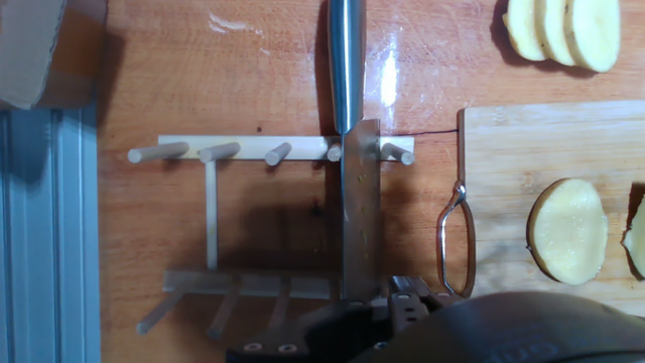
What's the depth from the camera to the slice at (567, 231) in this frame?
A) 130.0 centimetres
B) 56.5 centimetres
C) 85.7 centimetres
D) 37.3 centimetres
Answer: D)
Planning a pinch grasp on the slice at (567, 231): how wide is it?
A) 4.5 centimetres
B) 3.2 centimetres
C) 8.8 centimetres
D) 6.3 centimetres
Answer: D)
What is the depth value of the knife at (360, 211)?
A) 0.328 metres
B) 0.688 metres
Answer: A)
